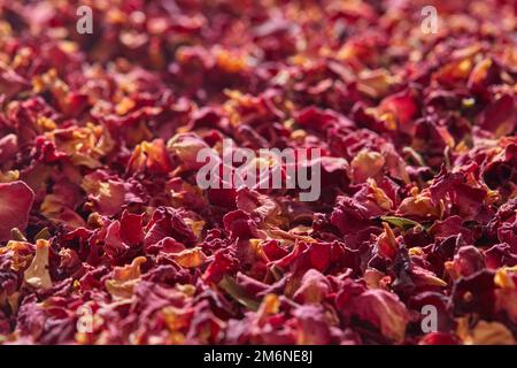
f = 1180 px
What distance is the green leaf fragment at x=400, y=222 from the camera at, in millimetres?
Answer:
415mm
